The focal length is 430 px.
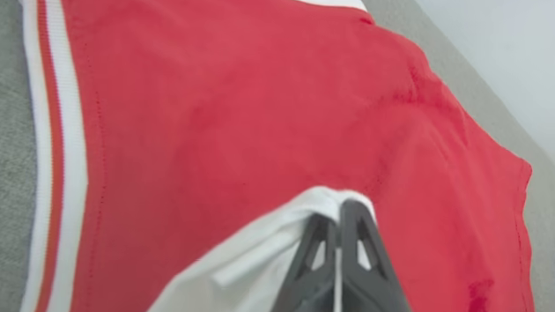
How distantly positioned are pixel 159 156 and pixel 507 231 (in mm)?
300

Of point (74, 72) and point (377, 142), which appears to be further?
point (377, 142)

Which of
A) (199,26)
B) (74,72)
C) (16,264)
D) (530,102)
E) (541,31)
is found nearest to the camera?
(16,264)

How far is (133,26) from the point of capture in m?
0.176

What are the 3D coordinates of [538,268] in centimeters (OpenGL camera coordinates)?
(26.3, -11.4, -39.9)

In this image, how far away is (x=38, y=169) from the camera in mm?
149

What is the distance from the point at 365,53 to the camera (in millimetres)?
255

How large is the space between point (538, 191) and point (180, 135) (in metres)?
0.442

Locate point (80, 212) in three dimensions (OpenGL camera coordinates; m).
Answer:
(-0.066, -0.019, -0.152)

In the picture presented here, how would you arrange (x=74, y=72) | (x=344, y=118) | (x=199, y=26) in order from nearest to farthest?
(x=74, y=72) → (x=199, y=26) → (x=344, y=118)

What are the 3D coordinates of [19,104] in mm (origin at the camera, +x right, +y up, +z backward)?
(-84, 17, -150)

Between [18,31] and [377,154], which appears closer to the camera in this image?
[18,31]

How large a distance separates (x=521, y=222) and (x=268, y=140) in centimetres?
27.9

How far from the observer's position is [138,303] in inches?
6.13

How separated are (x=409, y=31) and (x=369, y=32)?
102mm

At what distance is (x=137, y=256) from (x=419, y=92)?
0.210 m

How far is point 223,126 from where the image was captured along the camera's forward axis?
0.192 metres

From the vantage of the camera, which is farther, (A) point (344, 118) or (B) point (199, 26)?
(A) point (344, 118)

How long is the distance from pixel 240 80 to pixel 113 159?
0.223 feet

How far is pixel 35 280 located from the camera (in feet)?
0.465

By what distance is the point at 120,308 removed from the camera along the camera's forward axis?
0.153m

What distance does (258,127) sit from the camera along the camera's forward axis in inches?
8.00

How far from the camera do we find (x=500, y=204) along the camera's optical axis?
0.347m
